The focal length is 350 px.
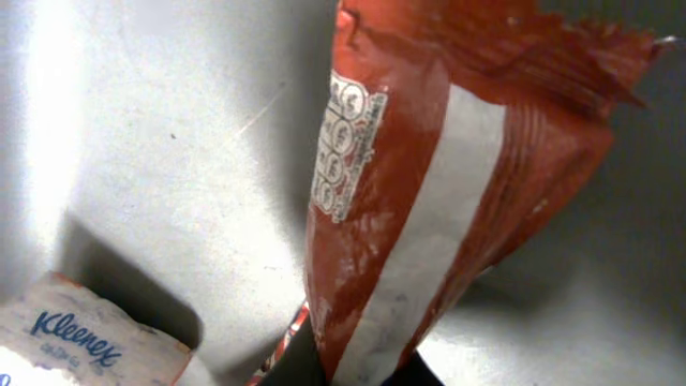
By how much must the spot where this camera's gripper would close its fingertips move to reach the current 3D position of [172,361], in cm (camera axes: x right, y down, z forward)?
(-5.4, 2.0, 1.4)

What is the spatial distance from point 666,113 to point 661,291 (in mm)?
40

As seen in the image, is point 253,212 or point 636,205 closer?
point 636,205

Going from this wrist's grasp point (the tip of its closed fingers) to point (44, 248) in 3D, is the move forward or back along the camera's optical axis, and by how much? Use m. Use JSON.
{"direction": "forward", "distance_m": 0.020}

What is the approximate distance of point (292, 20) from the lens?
75mm

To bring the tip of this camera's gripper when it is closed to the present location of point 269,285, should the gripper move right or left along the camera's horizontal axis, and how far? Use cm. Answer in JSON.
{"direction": "left", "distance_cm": 2.2}

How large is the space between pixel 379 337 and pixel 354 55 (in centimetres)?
5.1

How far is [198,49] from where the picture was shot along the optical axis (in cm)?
8.2

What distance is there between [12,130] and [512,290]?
0.139 m

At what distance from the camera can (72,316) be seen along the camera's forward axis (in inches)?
3.99

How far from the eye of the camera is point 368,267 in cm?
6.3

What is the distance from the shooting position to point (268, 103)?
0.083 metres

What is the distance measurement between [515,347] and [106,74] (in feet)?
0.420

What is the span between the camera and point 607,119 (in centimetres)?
6.8

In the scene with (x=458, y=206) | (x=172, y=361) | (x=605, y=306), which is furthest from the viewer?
(x=172, y=361)

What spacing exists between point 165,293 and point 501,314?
102 millimetres

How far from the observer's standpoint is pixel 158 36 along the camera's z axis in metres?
0.082

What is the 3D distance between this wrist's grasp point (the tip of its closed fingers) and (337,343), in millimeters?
31

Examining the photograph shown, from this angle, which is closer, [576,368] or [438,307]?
[438,307]

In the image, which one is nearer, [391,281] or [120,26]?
[391,281]

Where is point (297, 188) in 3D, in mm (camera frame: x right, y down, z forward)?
(-12, -1, 89)

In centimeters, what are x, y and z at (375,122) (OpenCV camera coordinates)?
(0.5, -1.2, 6.1)

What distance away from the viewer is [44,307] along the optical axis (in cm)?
10.0

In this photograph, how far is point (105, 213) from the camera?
106 mm

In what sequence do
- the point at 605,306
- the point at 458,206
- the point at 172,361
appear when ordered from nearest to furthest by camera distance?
the point at 458,206 → the point at 605,306 → the point at 172,361

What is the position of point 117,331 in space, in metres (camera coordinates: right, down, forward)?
(-0.070, 0.042, 0.105)
